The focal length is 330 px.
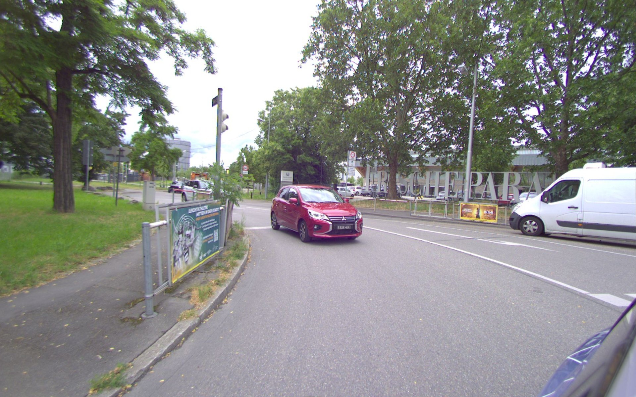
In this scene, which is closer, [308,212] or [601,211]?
[308,212]

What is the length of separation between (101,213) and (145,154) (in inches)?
2046

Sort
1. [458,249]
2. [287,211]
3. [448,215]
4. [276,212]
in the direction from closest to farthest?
[458,249] → [287,211] → [276,212] → [448,215]

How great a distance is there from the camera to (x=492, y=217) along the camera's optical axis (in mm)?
16645

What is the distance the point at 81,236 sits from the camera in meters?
6.34

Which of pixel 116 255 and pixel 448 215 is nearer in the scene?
pixel 116 255

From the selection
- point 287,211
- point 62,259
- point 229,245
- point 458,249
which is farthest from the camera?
point 287,211

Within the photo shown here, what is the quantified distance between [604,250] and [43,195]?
784 inches

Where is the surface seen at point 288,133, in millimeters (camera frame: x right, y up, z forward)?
(-2758, 6329, 35395)

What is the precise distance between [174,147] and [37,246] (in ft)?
195

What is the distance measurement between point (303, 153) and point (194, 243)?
31.8 meters

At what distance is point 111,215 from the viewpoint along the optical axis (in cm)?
989

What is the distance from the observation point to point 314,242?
854 centimetres

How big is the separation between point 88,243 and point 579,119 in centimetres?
2437

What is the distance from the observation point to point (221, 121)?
7.99 meters

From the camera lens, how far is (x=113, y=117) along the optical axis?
129 feet

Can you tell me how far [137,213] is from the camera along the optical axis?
10.5 meters

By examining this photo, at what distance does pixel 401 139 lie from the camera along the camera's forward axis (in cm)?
2553

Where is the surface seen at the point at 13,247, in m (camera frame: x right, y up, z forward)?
(-4.61, -0.79, 5.05)

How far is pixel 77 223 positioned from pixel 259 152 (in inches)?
1145

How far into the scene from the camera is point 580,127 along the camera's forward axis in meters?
18.3

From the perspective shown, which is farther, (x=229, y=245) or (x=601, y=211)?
(x=601, y=211)

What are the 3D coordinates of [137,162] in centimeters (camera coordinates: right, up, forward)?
(-2996, 532, 5579)
